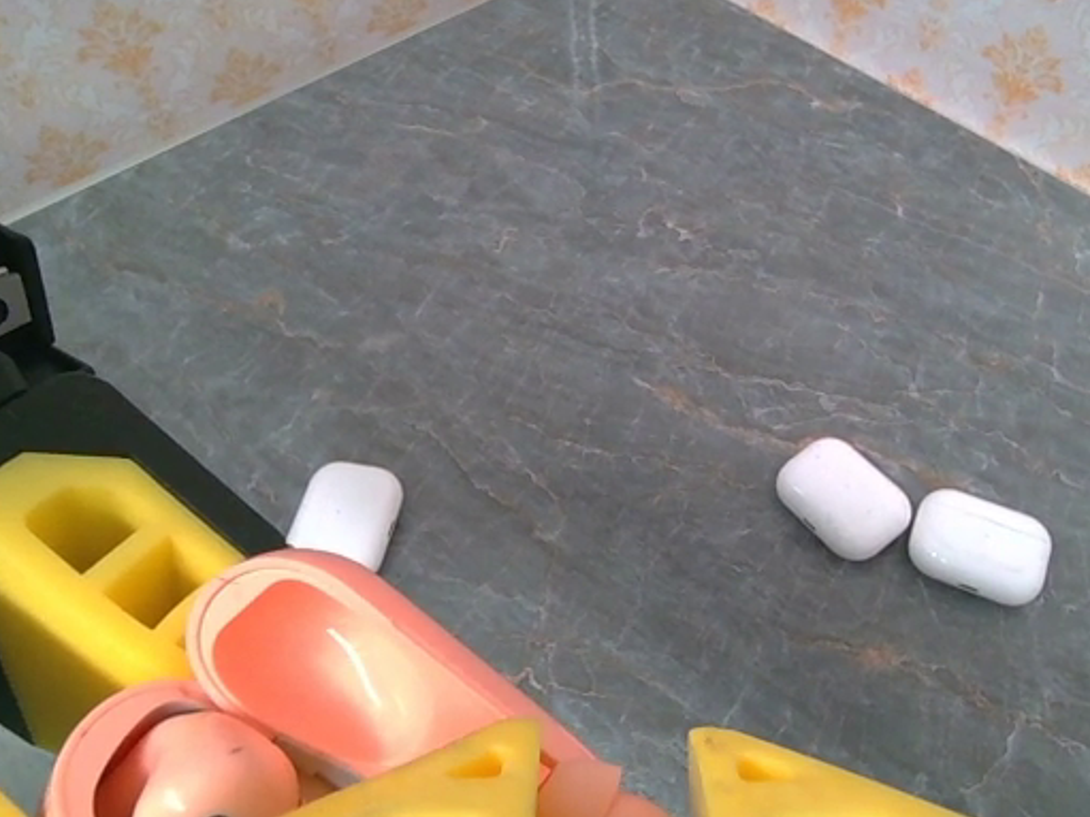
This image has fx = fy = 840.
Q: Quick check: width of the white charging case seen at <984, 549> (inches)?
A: That'd be about 1.6 inches.
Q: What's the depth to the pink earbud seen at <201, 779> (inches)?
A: The pink earbud seen at <201, 779> sits about 3.3 inches away.
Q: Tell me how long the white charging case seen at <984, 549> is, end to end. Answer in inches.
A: Around 2.3 inches long.
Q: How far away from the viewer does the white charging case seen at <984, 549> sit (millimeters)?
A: It's 368 millimeters away.
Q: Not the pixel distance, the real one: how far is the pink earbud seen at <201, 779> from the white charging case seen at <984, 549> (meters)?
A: About 0.349 meters.
